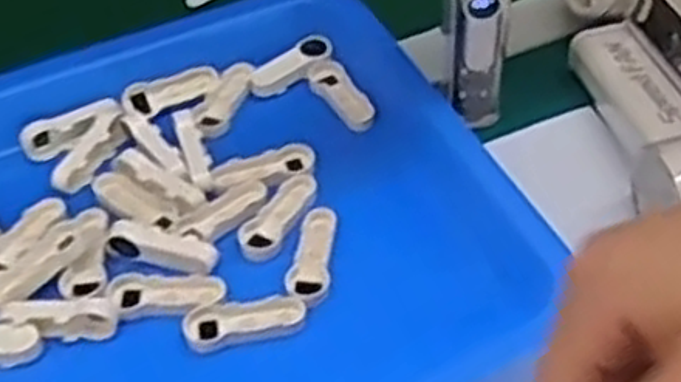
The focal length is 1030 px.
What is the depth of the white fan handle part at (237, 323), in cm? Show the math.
Edges: (183, 335), (307, 306)
Actual size ≈ 5.5 cm
Size in pixels = sqrt((307 - 183)^2 + (335 - 306)^2) = 127 px
Distance = focal length * actual size / size in pixels = 1030 * 5.5 / 127 = 44.6 cm
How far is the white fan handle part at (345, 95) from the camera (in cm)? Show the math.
Edges: (314, 66), (371, 124)
Actual size ≈ 4.3 cm
Size in pixels = sqrt((371 - 314)^2 + (124 - 66)^2) = 81 px
Distance = focal length * actual size / size in pixels = 1030 * 4.3 / 81 = 54.7 cm
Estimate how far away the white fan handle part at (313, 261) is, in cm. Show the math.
Edges: (329, 208), (301, 299)
Actual size ≈ 4.3 cm
Size in pixels = sqrt((329 - 301)^2 + (299 - 208)^2) = 95 px
Distance = focal length * actual size / size in pixels = 1030 * 4.3 / 95 = 46.6 cm
